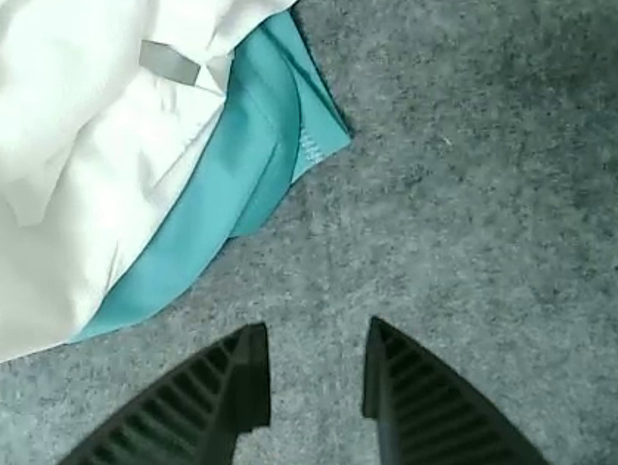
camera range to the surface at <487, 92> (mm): 244
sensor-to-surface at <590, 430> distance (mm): 243
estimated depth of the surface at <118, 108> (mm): 217
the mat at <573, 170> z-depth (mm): 240
